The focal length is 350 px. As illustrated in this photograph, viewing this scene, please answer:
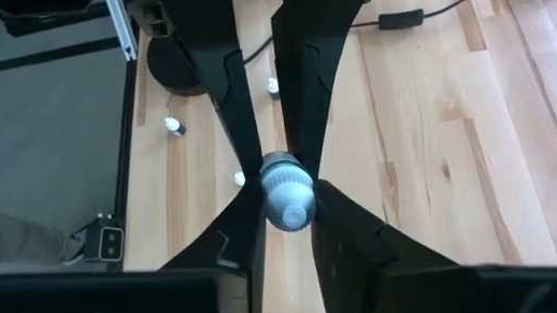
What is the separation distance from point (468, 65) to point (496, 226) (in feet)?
0.712

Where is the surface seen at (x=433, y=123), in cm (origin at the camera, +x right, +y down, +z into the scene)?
(20.6, -4.5, 47.3)

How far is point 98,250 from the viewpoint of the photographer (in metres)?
0.444

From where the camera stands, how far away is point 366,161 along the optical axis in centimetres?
47.3

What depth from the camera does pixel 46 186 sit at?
1497 mm

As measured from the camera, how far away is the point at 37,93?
166.9 centimetres

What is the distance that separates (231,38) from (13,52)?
2.265 metres

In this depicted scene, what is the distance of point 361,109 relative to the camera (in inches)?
19.48

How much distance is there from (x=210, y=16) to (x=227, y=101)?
2.6cm

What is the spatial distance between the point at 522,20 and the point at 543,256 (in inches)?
12.40

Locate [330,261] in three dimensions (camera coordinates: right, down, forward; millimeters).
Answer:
(13, 25, 87)

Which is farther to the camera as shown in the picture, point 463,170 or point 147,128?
point 147,128

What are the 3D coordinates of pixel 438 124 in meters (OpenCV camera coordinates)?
(0.211, -0.043, 0.471)

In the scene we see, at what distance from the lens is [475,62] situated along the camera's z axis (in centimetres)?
48.7

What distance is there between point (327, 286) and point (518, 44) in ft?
1.763

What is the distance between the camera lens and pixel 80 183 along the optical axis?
57.94 inches

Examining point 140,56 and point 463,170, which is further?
point 140,56

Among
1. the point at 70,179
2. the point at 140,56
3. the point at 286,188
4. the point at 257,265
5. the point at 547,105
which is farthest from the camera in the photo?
the point at 70,179

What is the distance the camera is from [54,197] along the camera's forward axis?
58.03 inches

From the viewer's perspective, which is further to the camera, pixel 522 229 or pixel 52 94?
pixel 52 94

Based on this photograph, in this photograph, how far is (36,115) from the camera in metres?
1.627

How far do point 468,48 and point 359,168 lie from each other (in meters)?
0.231

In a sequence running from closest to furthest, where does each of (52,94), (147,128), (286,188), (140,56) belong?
(286,188), (147,128), (140,56), (52,94)
